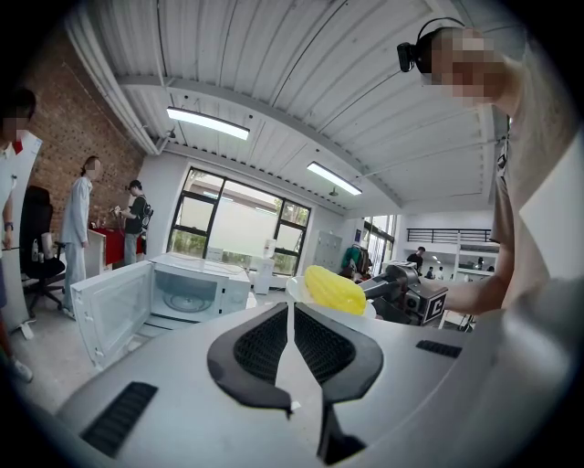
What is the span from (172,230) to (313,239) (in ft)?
12.054

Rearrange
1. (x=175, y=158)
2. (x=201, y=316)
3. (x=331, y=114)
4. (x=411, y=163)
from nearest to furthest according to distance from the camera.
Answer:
(x=201, y=316)
(x=331, y=114)
(x=411, y=163)
(x=175, y=158)

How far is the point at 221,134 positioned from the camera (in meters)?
2.088

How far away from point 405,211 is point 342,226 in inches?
83.45

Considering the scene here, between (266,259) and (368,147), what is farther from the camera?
(266,259)

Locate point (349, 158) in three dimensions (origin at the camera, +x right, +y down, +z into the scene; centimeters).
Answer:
(92.9, -125.6, 200.0)

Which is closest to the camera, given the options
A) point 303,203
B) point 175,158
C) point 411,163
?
point 411,163

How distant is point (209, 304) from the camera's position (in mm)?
622

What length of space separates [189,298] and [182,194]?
133.58 inches

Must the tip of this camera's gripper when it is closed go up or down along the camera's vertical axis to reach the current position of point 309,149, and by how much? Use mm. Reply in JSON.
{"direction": "up", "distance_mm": 1547}

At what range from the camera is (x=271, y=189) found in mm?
3611

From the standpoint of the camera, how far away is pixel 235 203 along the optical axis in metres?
3.461

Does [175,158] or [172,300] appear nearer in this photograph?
[172,300]

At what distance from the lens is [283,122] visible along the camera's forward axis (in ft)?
4.889

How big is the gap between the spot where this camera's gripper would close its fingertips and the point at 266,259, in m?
3.156

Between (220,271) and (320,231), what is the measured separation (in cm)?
329.7

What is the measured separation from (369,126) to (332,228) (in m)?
3.311

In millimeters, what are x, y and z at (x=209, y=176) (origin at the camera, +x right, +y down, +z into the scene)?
(-2158, -1523, 3134)

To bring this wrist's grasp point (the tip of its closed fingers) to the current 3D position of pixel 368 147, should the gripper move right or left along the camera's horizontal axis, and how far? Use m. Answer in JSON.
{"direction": "right", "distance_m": 1.141}

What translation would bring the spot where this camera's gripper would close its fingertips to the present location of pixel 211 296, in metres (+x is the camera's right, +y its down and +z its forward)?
(-0.463, 0.292, 0.565)

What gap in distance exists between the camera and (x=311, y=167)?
2.097 m

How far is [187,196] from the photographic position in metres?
2.920

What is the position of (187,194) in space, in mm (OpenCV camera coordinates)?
(-2627, -1030, 2910)

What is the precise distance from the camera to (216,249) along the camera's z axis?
292.8cm

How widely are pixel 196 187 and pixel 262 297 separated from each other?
3.161 metres

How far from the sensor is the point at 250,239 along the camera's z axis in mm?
3669

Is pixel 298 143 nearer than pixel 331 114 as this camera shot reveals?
No
